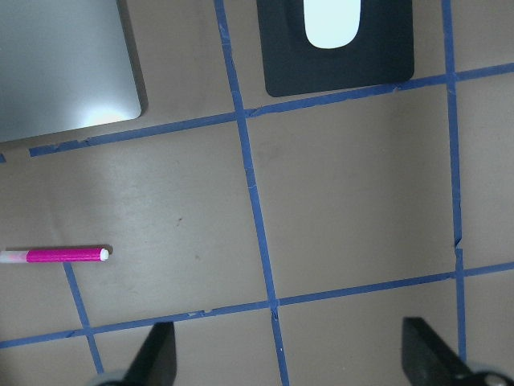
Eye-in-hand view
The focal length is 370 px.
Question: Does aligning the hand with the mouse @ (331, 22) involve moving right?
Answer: yes

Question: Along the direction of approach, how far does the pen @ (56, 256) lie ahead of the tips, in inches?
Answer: approx. 11.3 inches

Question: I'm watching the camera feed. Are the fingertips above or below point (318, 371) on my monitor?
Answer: above

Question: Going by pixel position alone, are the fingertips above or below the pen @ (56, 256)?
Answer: below

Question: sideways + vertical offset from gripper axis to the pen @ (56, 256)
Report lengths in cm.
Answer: left 25.8 centimeters / down 5.1 centimeters

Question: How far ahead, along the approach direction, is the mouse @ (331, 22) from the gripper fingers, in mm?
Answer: approx. 249 millimeters

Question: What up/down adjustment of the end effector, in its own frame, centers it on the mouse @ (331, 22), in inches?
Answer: up 8.1 inches

